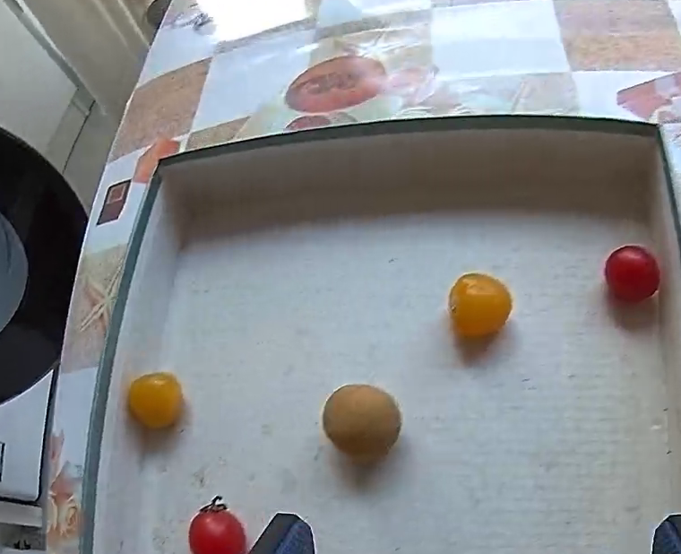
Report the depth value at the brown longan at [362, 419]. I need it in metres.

0.166 m.

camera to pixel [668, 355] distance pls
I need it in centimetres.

16.2 cm.

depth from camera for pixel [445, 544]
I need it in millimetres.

160 mm.

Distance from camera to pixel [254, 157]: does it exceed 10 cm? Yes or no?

Yes.

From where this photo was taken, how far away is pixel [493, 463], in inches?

6.6 in.

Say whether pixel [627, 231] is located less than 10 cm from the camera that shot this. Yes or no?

No.

